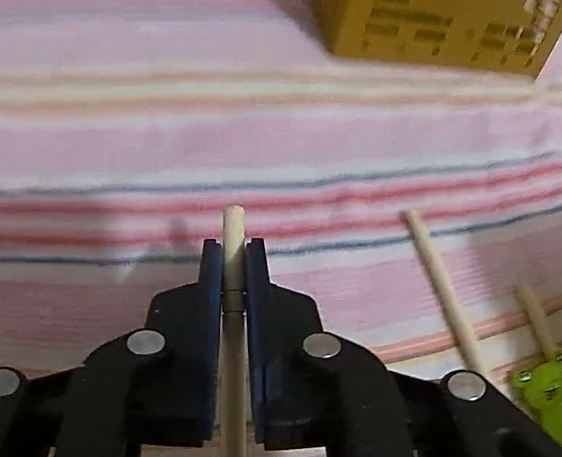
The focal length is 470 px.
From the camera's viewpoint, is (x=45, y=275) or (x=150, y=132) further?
(x=150, y=132)

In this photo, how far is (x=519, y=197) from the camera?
20.3cm

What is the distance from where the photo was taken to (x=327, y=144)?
201 millimetres

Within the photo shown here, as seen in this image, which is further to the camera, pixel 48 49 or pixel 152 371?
pixel 48 49

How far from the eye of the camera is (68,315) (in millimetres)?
143

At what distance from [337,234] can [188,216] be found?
0.057m

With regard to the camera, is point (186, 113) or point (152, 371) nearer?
point (152, 371)

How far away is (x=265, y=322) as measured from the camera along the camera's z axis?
85 mm

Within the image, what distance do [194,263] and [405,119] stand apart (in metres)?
0.124

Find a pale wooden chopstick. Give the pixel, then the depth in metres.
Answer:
[233,422], 0.111 metres

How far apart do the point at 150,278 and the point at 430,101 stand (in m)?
0.164

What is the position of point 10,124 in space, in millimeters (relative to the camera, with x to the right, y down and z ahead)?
(-117, -42, 175)

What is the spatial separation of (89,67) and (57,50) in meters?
0.023

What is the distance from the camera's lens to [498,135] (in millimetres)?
223

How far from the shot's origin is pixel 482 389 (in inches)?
2.66

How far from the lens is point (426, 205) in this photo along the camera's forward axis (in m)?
0.192

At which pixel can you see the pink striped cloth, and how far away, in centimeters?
[6,127], 17.4 centimeters

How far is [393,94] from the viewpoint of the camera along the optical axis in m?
0.226

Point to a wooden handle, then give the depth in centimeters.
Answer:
(538, 318), 17.1 centimeters

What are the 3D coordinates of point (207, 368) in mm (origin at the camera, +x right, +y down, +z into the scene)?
(-11, 23, 74)
